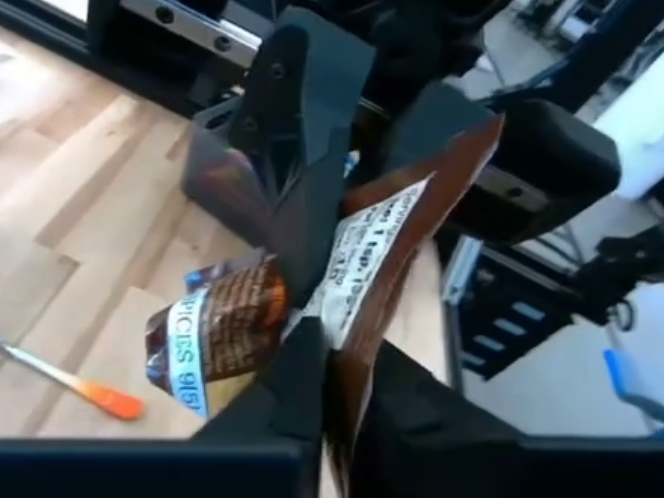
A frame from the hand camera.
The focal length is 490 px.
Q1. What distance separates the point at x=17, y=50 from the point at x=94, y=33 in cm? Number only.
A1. 50.2

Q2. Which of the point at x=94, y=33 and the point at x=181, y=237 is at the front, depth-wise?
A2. point at x=94, y=33

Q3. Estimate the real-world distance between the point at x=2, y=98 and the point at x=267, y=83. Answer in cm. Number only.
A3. 46.2

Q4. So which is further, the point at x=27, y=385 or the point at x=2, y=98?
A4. point at x=2, y=98

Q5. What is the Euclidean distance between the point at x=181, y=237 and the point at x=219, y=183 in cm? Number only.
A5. 6.7

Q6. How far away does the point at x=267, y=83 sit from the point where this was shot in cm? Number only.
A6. 15.2

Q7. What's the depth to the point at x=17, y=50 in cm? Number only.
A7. 53.2

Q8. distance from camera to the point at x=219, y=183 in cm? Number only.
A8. 48.1

